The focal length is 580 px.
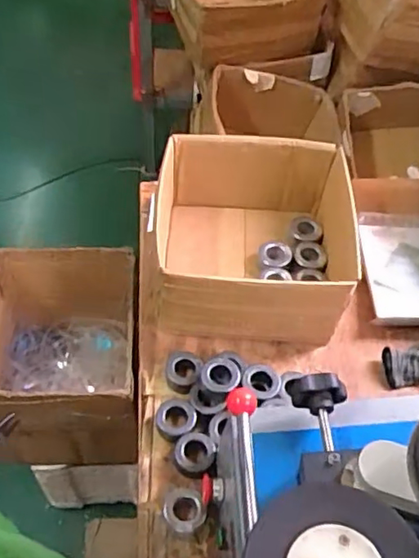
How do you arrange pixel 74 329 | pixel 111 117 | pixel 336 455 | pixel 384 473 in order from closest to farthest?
pixel 384 473
pixel 336 455
pixel 74 329
pixel 111 117

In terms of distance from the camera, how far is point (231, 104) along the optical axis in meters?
1.50

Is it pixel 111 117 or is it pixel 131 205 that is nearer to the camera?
pixel 131 205

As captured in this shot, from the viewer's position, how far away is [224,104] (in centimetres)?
149.4

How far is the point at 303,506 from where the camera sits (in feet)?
1.46

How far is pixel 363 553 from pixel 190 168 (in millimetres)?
817

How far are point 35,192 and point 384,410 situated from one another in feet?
5.66

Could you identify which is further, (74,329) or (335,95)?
(335,95)

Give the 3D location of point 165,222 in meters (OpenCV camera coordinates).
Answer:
(-0.089, -0.113, 1.164)

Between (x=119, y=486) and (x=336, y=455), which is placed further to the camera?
(x=119, y=486)

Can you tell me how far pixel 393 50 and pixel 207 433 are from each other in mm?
998

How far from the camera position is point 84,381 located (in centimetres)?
116.1

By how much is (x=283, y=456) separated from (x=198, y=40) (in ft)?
3.29

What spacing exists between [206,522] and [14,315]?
649 millimetres

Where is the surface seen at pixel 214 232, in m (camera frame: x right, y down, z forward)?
(0.009, -0.091, 1.159)

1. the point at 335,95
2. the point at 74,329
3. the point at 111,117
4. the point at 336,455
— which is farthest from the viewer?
the point at 111,117

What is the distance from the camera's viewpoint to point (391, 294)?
104.4cm

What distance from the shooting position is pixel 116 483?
1.27 m

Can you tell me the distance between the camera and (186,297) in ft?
2.96

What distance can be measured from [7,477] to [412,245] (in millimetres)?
1077

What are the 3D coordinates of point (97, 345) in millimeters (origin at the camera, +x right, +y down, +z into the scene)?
(-245, 146, 1257)

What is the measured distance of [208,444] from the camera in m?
0.86

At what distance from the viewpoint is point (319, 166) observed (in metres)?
1.07
